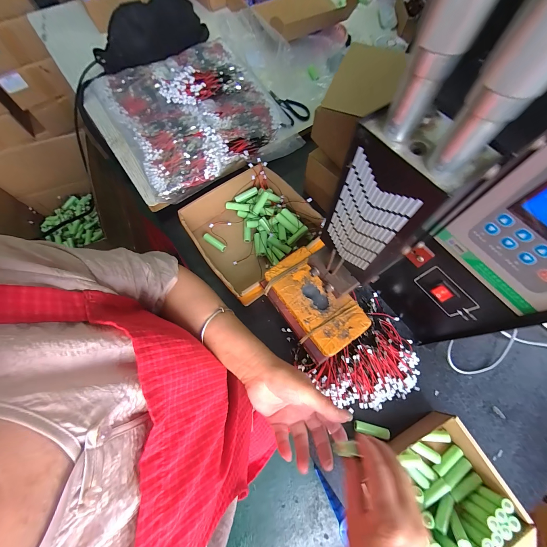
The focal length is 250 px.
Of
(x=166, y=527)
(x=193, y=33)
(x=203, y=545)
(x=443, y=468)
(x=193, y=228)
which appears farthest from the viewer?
(x=193, y=33)

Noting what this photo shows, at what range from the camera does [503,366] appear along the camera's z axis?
418 millimetres

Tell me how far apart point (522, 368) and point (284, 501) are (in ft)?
3.167

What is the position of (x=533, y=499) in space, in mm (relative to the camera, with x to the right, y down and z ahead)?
(367, 319, 350)

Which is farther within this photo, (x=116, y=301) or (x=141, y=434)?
(x=116, y=301)

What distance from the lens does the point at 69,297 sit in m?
0.206

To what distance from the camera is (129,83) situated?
0.559 meters

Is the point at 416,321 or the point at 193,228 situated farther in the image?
the point at 193,228

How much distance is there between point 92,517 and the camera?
15.0 centimetres

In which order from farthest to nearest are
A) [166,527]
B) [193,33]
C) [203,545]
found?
[193,33]
[203,545]
[166,527]

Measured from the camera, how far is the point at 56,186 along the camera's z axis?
77.1cm

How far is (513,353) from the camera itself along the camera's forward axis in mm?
426

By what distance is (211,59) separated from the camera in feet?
1.941

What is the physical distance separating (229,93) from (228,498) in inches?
27.03

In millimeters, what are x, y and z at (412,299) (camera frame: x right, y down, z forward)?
(243, 45, 435)

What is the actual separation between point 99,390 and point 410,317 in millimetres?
452

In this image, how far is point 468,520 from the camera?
0.322 meters

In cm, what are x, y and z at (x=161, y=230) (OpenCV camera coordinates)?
(-37.3, -14.3, 82.5)

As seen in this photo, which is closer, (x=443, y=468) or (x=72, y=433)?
(x=72, y=433)

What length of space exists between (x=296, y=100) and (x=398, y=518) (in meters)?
0.764

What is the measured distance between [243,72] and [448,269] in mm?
606

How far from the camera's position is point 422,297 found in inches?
16.75

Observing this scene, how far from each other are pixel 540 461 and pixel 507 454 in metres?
0.049
